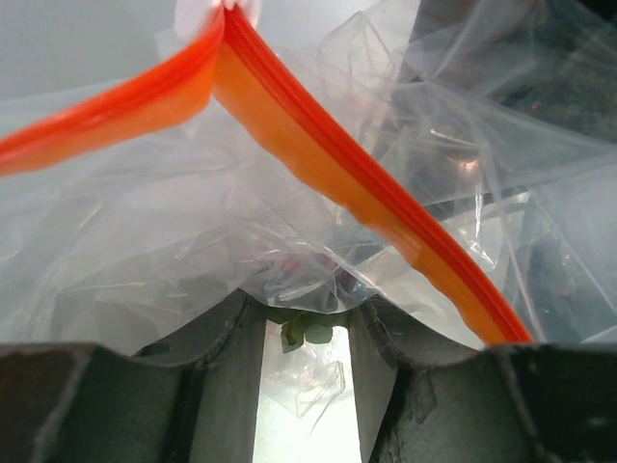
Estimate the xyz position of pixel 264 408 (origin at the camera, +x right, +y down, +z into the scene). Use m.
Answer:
(-0.019, 0.070, 0.149)

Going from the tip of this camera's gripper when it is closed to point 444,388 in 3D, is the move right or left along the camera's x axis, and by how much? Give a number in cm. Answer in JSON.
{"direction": "right", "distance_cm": 1.9}

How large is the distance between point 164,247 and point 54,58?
0.065 metres

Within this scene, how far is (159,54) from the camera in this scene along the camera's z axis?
0.133m

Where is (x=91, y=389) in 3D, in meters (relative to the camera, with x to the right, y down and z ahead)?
(-0.021, 0.015, 0.036)

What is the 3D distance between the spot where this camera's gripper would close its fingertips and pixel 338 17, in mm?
145

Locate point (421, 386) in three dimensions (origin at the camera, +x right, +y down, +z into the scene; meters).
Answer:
(0.015, 0.021, 0.050)

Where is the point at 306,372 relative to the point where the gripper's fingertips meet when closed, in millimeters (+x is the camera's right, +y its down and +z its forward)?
(0, 42, 12)

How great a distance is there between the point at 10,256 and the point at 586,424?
12.5 cm

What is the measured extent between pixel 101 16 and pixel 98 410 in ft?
0.429

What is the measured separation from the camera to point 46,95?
109 millimetres

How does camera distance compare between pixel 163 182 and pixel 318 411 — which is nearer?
pixel 163 182

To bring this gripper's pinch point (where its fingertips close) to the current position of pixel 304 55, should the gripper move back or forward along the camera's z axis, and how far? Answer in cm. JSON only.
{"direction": "forward", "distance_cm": 3.3}

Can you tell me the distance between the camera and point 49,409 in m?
0.031

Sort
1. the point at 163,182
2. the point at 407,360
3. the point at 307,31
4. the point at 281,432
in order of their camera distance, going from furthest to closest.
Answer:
the point at 307,31, the point at 281,432, the point at 163,182, the point at 407,360

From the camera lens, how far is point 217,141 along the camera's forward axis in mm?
145

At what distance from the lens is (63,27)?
0.372 feet

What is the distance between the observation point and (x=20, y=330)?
0.101 m

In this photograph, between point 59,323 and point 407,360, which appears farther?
point 59,323

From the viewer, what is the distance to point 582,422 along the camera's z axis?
0.030 meters

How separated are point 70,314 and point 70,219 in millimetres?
28

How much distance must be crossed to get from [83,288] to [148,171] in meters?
0.043

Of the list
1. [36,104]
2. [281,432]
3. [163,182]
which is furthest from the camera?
[281,432]

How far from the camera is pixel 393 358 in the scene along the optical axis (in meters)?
0.067

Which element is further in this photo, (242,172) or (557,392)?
(242,172)

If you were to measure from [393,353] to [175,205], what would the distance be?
0.094 meters

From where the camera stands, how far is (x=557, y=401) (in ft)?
0.102
